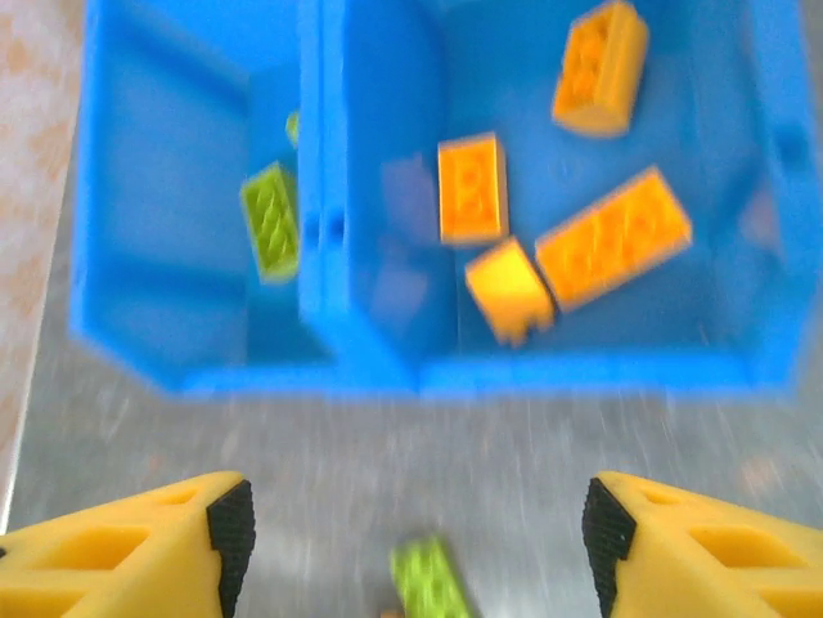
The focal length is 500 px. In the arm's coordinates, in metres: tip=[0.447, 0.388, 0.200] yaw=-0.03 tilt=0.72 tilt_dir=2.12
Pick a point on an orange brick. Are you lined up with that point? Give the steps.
Orange brick: pixel (472, 164)
Where the gripper would land if lowered vertically: (574, 416)
Offset right in the image ≈ -0.041 m
Offset up in the image ≈ 0.129 m
Image right, in the arm's axes = (cos(yaw), sin(yaw)) = (cos(-0.03), sin(-0.03)) = (1.000, -0.030)
Image up, in the arm's axes = (-sin(yaw), cos(yaw)) = (0.030, 1.000)
Move = offset right * image right + offset up * image up = -0.041 * (1.000, -0.030) + 0.129 * (0.030, 1.000) = (-0.037, 0.130) m
New position = tip + move = (0.447, 0.388) + (-0.037, 0.130) = (0.410, 0.518) m
Distance to move = sqrt((-0.037)^2 + 0.130^2) = 0.135 m
Lined up (within 0.02 m)? 0.135 >= 0.02, so no
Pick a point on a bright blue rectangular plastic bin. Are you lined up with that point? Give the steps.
Bright blue rectangular plastic bin: pixel (404, 76)
Where the gripper would land if lowered vertically: (574, 416)
Offset right in the image ≈ -0.061 m
Offset up in the image ≈ 0.164 m
Image right, in the arm's axes = (cos(yaw), sin(yaw)) = (cos(-0.03), sin(-0.03)) = (1.000, -0.030)
Image up, in the arm's axes = (-sin(yaw), cos(yaw)) = (0.030, 1.000)
Move = offset right * image right + offset up * image up = -0.061 * (1.000, -0.030) + 0.164 * (0.030, 1.000) = (-0.056, 0.166) m
New position = tip + move = (0.447, 0.388) + (-0.056, 0.166) = (0.391, 0.554) m
Distance to move = sqrt((-0.056)^2 + 0.166^2) = 0.175 m
Lined up (within 0.02 m)? 0.175 >= 0.02, so no
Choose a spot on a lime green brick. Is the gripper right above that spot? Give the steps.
Lime green brick: pixel (270, 193)
Where the gripper would land if lowered vertically: (574, 416)
Offset right in the image ≈ -0.172 m
Offset up in the image ≈ 0.134 m
Image right, in the arm's axes = (cos(yaw), sin(yaw)) = (cos(-0.03), sin(-0.03)) = (1.000, -0.030)
Image up, in the arm's axes = (-sin(yaw), cos(yaw)) = (0.030, 1.000)
Move = offset right * image right + offset up * image up = -0.172 * (1.000, -0.030) + 0.134 * (0.030, 1.000) = (-0.168, 0.139) m
New position = tip + move = (0.447, 0.388) + (-0.168, 0.139) = (0.279, 0.527) m
Distance to move = sqrt((-0.168)^2 + 0.139^2) = 0.218 m
Lined up (within 0.02 m)? 0.218 >= 0.02, so no
